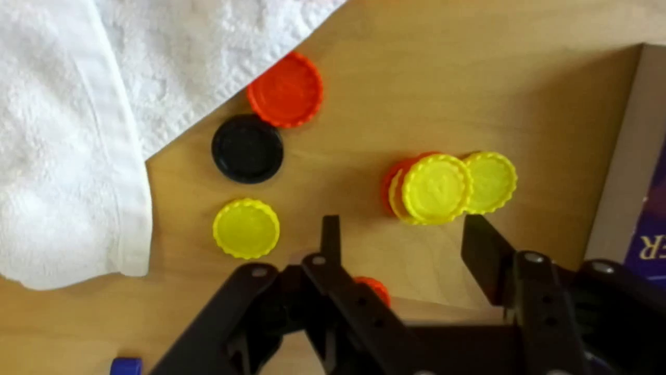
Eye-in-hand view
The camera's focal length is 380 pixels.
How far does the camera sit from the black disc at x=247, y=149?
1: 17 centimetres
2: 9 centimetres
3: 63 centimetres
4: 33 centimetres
1
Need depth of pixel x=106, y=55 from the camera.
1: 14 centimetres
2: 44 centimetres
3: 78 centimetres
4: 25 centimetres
1
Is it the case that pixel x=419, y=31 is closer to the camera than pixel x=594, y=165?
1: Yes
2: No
1
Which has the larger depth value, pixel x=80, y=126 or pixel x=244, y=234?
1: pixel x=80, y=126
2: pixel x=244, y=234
2
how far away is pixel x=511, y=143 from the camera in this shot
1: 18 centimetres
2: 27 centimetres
1
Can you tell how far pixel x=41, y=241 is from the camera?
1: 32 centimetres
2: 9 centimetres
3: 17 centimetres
3
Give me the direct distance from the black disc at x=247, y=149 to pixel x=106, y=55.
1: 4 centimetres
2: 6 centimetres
2
